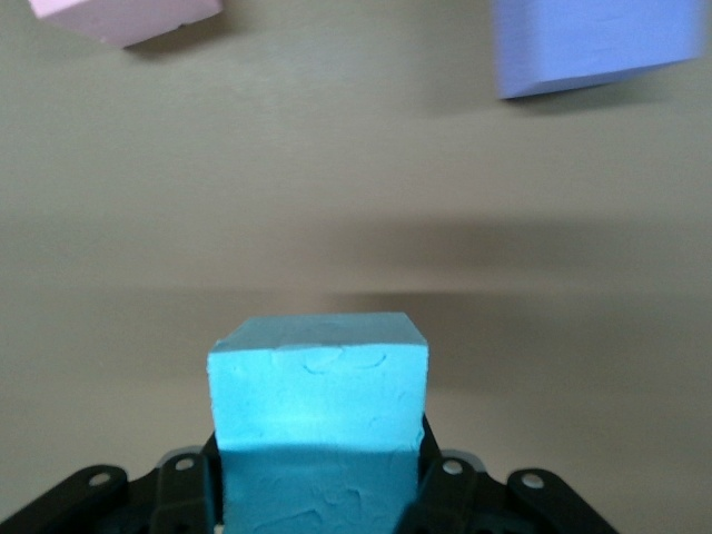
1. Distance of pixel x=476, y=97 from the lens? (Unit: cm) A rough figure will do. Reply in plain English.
The depth of pixel x=476, y=97 is 24 cm.
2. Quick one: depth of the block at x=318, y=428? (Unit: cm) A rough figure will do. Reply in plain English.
As far as I can tell, the block at x=318, y=428 is 12 cm from the camera.
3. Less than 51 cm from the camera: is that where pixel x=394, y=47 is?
Yes
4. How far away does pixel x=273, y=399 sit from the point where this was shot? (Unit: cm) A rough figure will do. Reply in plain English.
The distance from the camera to pixel x=273, y=399 is 12 cm.
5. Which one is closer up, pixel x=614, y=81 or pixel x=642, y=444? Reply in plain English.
Of pixel x=614, y=81 and pixel x=642, y=444, the lower depth value goes to pixel x=614, y=81.
